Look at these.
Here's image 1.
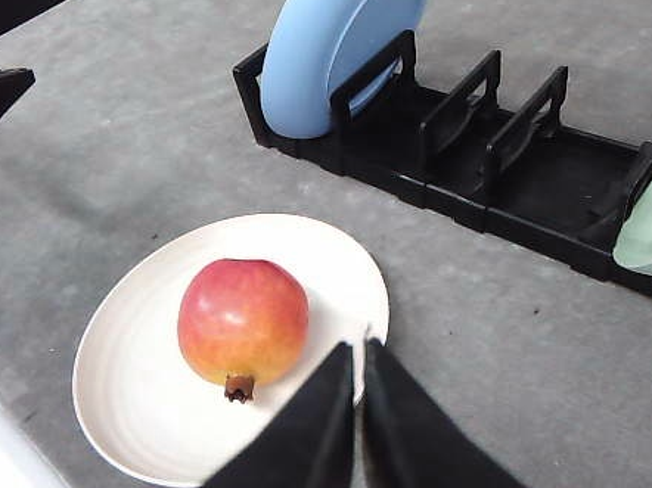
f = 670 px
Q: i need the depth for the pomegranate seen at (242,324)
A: 39 centimeters.
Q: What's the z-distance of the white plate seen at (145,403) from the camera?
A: 43 centimeters.
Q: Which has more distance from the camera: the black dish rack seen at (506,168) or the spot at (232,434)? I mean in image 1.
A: The black dish rack seen at (506,168).
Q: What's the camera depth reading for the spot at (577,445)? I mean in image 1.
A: 36 centimeters.
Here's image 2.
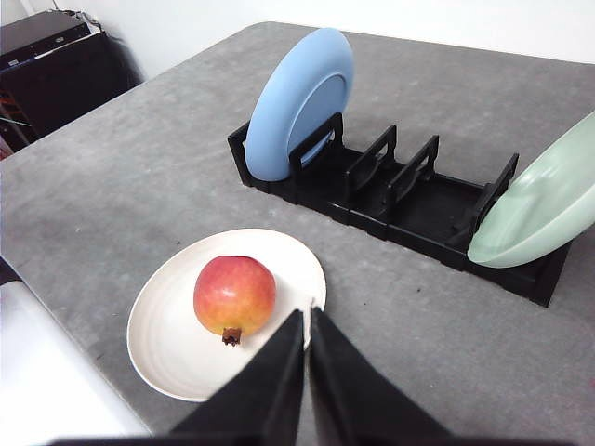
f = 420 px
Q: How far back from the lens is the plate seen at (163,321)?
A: 44 centimeters.
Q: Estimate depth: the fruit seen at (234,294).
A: 38 centimeters.
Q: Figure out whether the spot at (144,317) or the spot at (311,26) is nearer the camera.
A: The spot at (144,317).
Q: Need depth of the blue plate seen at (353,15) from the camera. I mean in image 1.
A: 45 centimeters.
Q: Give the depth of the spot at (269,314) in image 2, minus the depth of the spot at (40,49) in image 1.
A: -40 centimeters.
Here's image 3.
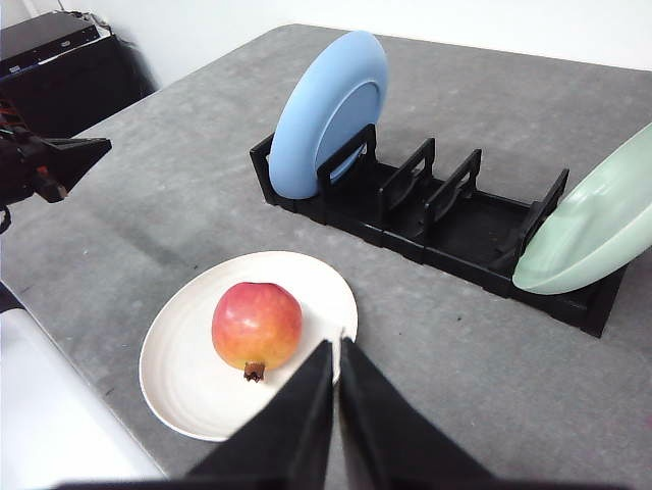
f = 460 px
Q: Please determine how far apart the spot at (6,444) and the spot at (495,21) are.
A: 87 centimeters.
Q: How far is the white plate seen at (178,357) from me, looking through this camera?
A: 43 centimeters.
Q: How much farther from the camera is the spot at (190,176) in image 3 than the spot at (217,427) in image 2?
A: 61 centimeters.
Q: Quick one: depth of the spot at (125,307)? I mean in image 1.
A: 47 centimeters.
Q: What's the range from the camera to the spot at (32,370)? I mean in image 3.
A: 46 centimeters.
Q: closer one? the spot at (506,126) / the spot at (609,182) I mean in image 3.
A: The spot at (609,182).
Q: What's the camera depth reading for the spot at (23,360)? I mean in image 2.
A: 44 centimeters.
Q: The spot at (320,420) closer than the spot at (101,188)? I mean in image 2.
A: Yes.
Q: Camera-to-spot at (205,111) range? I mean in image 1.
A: 65 centimeters.
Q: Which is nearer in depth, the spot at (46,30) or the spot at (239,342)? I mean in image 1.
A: The spot at (239,342).
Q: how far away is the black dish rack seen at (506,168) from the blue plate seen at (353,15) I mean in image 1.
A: 16 centimeters.
